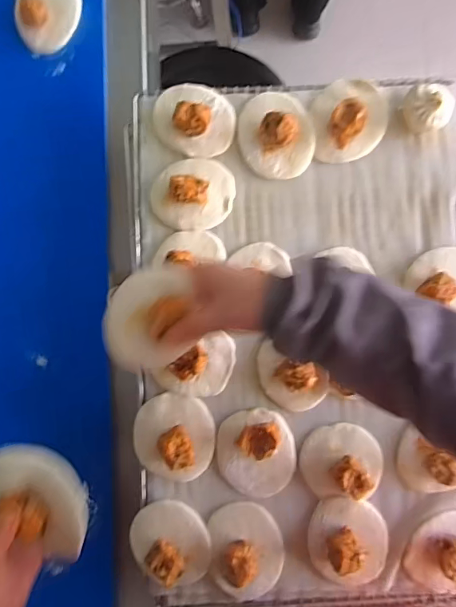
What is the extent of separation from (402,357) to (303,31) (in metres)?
1.442

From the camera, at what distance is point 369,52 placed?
1.464m

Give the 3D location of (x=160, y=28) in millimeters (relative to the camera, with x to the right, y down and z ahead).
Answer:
(-201, -826, 1336)

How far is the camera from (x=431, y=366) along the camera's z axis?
317mm

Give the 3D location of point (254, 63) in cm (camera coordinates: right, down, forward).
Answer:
(4.6, -42.1, 78.2)

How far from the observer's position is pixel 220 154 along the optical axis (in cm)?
53.8

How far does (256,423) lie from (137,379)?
150 mm

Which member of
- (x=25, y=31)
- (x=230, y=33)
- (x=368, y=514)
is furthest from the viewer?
(x=230, y=33)

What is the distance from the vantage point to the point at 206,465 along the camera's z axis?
51.7 centimetres

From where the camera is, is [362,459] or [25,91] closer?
[362,459]

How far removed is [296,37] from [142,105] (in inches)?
45.73

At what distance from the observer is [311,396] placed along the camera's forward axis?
20.48 inches

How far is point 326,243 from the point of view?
21.05 inches

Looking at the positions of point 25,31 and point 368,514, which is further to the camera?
point 25,31

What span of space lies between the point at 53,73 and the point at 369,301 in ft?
1.757

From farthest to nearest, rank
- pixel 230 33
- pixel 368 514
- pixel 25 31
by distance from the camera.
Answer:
pixel 230 33, pixel 25 31, pixel 368 514

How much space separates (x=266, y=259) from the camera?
52.7 centimetres

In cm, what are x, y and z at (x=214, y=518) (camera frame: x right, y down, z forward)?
(-1.6, 24.8, 51.3)

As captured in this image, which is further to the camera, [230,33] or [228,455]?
[230,33]

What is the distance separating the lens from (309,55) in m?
1.472

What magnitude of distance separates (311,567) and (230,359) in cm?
25.3

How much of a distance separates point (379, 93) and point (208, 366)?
0.389 metres

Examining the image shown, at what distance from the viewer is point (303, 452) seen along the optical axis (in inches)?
20.37
